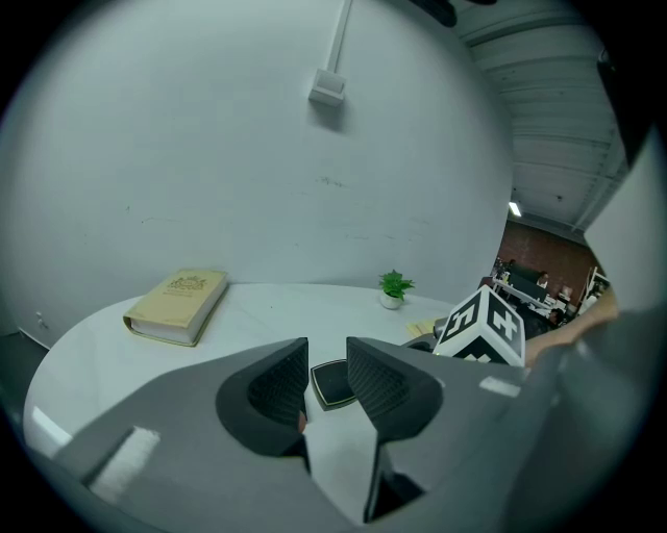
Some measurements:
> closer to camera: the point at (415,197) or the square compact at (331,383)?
the square compact at (331,383)
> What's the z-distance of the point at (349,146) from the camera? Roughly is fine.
about 393 millimetres
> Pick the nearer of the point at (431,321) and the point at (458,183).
the point at (431,321)
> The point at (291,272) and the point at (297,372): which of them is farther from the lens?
the point at (291,272)
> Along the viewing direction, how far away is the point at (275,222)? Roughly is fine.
about 403 millimetres
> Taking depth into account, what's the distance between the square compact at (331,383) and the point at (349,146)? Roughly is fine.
about 553 millimetres
